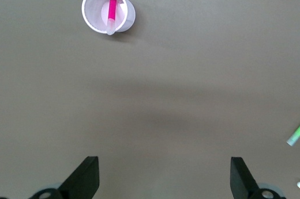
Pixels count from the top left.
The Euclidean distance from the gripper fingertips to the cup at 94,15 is 17.1in.
